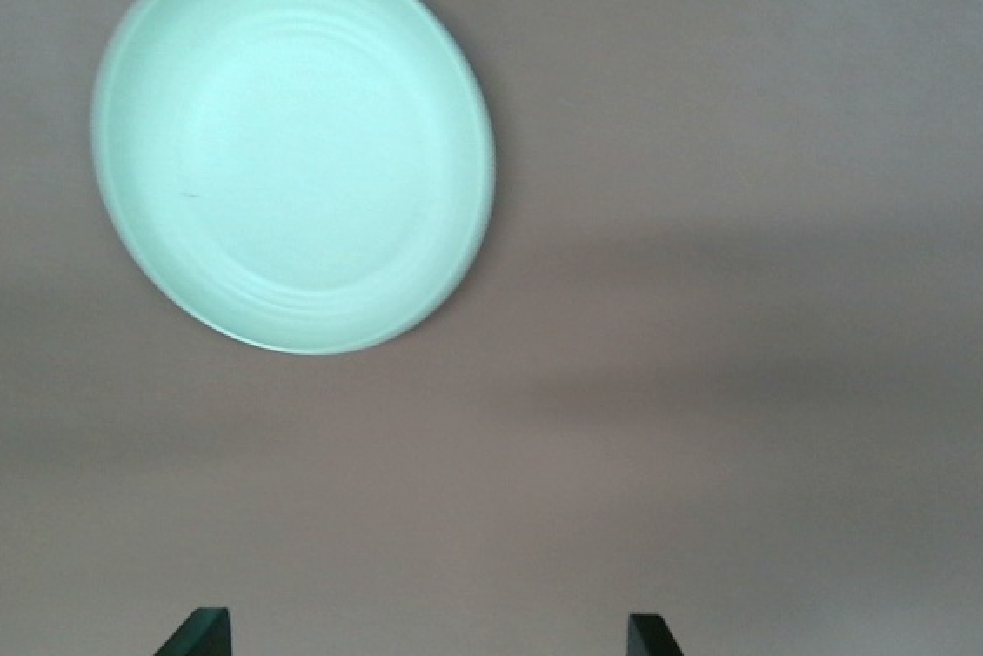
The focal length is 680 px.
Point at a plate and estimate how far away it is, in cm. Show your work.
Position in the image: (294, 138)
Endpoints: (94, 156), (493, 156)
Span in the image = 493 - 94 = 399 px
Physical span ≈ 23.0 cm
Depth = focal length × physical span / span in the image = 680 × 23.0 / 399 = 39.2 cm
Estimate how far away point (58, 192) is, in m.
0.417
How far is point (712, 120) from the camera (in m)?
0.402
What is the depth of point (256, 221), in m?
0.417
